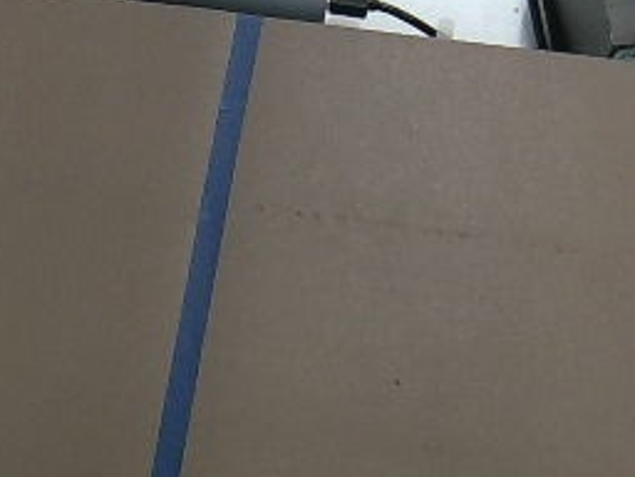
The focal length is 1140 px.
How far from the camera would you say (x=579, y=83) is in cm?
45.8

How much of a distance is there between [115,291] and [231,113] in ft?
0.275

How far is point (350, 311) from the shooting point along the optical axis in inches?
16.59

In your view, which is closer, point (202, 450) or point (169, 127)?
point (202, 450)

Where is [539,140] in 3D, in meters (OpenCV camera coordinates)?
(0.083, -0.036, 0.449)

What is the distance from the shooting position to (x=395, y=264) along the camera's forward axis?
429 millimetres

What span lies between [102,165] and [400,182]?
0.113m

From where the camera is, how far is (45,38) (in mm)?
449

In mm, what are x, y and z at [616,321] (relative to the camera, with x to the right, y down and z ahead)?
(107, 31, 428)

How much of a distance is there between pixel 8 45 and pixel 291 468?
7.81 inches

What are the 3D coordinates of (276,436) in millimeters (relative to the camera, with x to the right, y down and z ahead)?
(-14, 70, 404)

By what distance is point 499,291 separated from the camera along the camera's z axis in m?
0.428

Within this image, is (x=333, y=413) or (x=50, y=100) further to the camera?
(x=50, y=100)

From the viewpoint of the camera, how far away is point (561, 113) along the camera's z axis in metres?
0.454

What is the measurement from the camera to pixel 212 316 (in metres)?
0.417

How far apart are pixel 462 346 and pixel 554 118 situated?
97mm

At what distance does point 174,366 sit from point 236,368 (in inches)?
0.89

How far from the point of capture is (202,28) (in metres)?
0.455

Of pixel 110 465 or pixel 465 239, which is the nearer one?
pixel 110 465

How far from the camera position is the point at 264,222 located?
430mm

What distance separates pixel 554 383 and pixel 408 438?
5.6cm
